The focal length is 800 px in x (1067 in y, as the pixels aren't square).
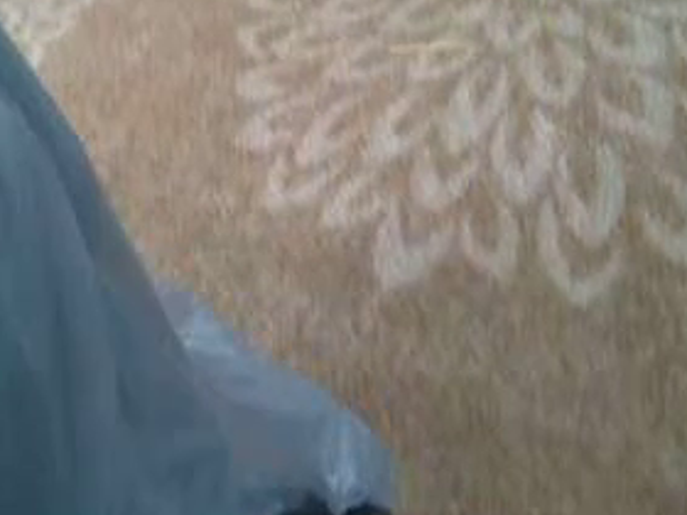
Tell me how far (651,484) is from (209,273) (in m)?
0.260

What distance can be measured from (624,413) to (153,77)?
40.4cm

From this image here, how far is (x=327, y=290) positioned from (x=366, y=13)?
21.1 centimetres

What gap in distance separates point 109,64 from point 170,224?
18.4 centimetres

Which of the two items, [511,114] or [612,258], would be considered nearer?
[612,258]

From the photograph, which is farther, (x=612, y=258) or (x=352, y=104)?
(x=352, y=104)

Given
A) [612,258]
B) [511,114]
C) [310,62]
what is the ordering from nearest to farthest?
[612,258], [511,114], [310,62]

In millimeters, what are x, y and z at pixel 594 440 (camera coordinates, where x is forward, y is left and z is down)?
(366, -111, 61)

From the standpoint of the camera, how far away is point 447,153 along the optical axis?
0.493m

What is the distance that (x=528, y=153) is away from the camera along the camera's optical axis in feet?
1.564

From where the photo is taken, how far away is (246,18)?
2.085 ft

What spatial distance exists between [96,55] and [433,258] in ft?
1.167

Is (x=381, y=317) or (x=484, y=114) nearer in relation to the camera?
(x=381, y=317)

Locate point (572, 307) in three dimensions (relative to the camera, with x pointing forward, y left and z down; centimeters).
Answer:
(41.0, -11.4, 1.9)

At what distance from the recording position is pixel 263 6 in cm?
63.9

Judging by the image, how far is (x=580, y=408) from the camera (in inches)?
14.84

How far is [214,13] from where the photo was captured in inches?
25.66

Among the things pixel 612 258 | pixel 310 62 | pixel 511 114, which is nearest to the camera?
pixel 612 258

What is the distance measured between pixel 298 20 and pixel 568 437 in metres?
0.344

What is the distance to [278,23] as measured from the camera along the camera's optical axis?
62.2 cm

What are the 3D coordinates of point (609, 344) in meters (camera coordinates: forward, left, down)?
(0.393, -0.126, 0.031)

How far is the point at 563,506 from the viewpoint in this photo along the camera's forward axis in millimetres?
352

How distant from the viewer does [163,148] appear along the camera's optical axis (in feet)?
1.858
